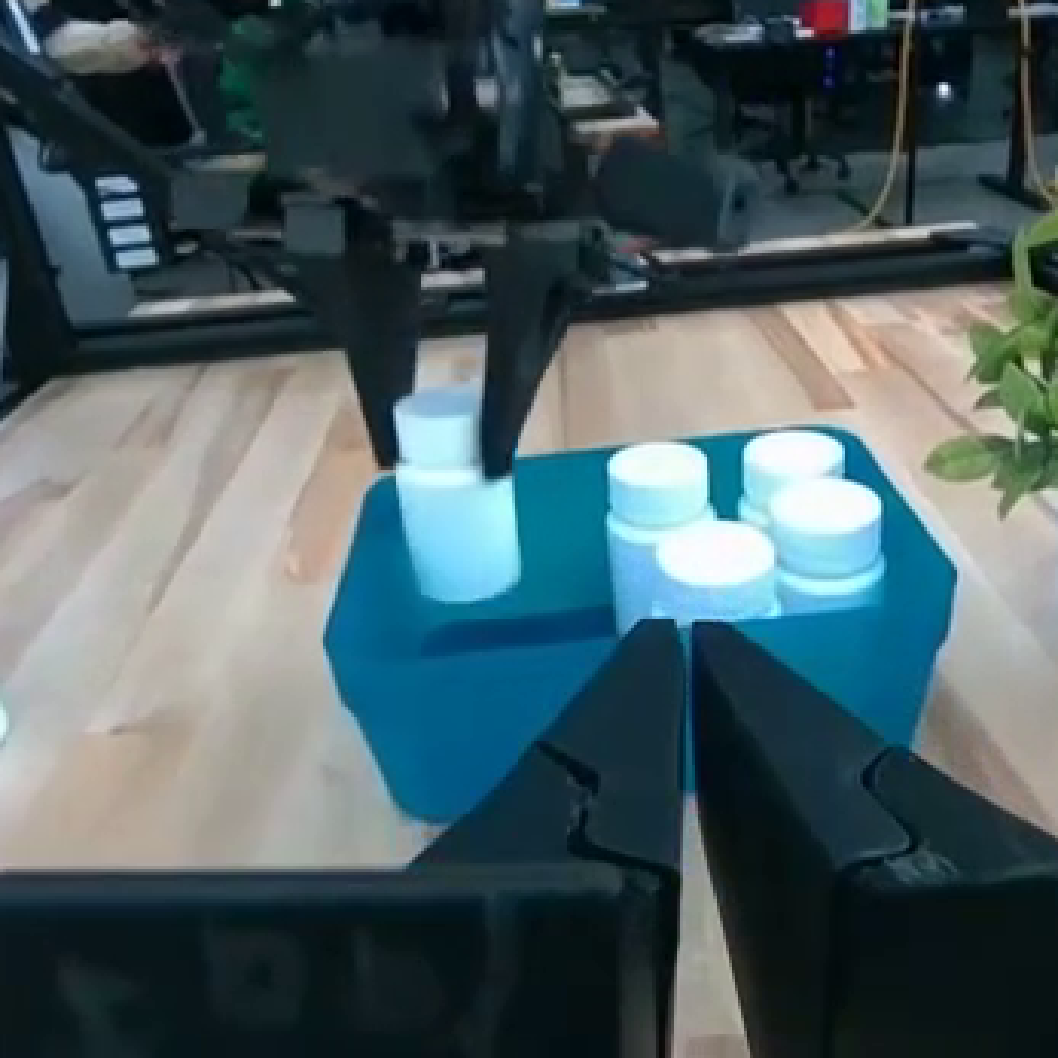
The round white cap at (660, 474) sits 363 millimeters from the camera.
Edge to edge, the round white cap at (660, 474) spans 35 millimeters.
